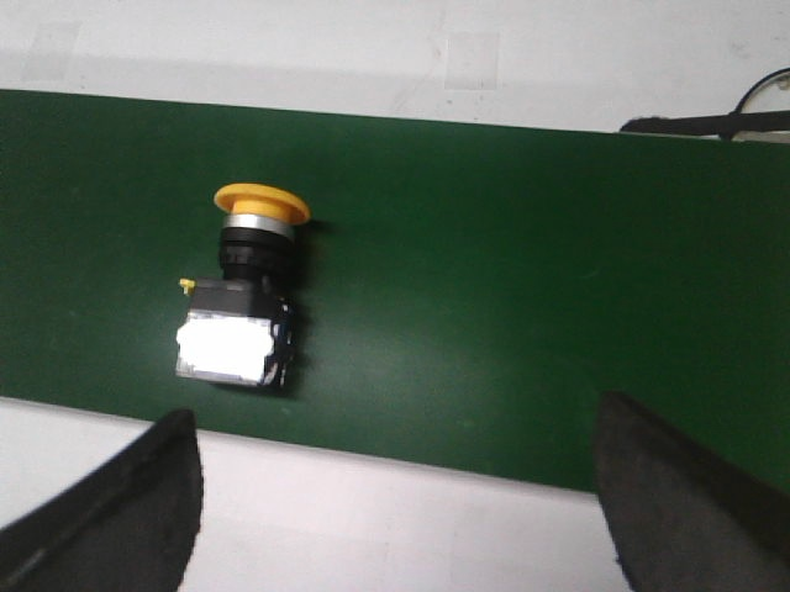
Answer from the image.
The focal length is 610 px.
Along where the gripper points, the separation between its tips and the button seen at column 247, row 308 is 12.1 centimetres.
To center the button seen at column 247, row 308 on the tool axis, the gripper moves 6.0 centimetres left and 2.3 centimetres down.
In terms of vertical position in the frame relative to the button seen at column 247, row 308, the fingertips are further down.
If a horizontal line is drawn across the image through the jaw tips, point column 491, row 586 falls below it.
